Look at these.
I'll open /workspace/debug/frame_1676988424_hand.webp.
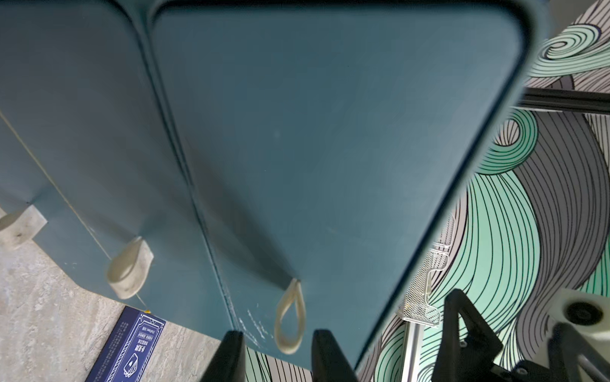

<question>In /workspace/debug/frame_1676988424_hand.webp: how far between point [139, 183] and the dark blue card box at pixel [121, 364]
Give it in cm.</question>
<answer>24.7 centimeters</answer>
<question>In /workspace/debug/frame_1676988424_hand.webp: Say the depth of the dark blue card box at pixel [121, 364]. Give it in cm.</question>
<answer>22.8 centimeters</answer>
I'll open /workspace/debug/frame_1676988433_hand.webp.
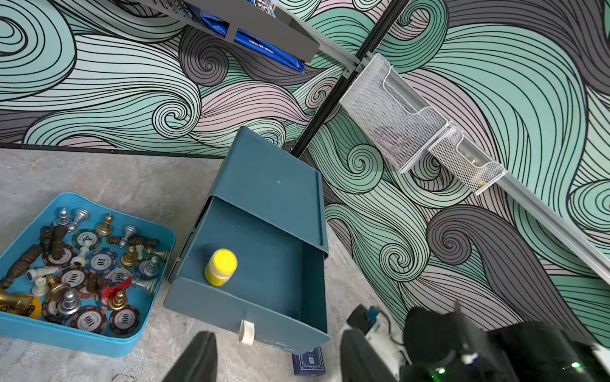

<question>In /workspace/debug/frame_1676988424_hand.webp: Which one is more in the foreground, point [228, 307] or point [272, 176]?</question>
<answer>Point [272, 176]</answer>
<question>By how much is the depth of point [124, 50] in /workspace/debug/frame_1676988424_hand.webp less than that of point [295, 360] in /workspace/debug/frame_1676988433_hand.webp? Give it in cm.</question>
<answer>41.0 centimeters</answer>
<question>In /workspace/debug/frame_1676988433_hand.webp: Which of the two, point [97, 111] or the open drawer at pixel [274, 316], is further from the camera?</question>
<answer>Point [97, 111]</answer>
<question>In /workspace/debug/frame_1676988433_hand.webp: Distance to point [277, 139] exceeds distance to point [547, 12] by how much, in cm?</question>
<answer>28.9 centimeters</answer>
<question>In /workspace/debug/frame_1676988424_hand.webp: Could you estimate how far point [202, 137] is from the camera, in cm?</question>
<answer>6.6 centimeters</answer>
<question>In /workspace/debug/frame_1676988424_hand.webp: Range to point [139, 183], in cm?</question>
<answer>8.8 centimeters</answer>
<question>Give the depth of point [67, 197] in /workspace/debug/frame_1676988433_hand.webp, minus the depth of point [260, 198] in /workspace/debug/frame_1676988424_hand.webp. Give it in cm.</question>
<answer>28.4 centimeters</answer>
